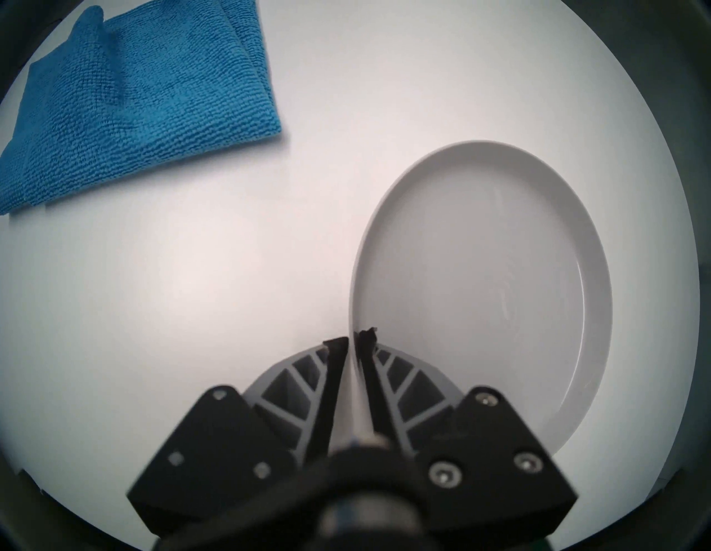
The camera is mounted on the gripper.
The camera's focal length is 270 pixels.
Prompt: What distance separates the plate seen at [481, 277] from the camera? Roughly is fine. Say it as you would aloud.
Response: Fifteen centimetres.

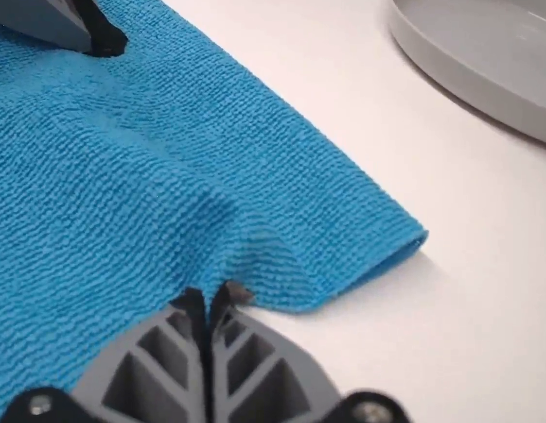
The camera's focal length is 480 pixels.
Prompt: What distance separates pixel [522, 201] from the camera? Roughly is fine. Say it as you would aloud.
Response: Nineteen centimetres.

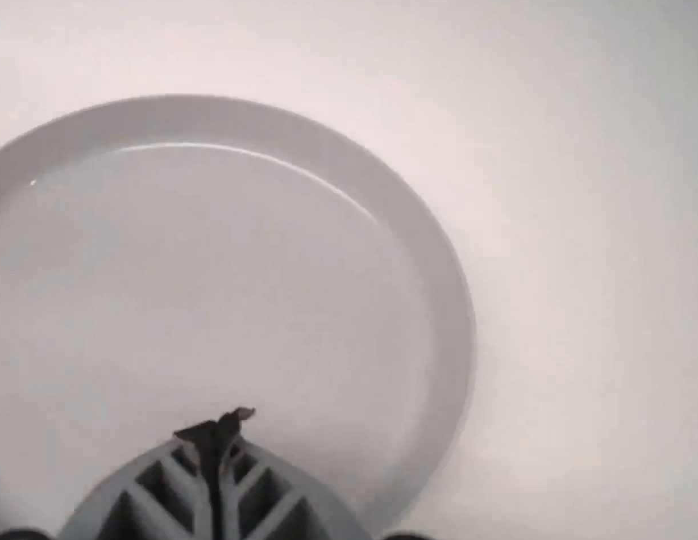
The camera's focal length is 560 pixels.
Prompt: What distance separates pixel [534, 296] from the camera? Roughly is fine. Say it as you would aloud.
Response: Twenty-two centimetres.

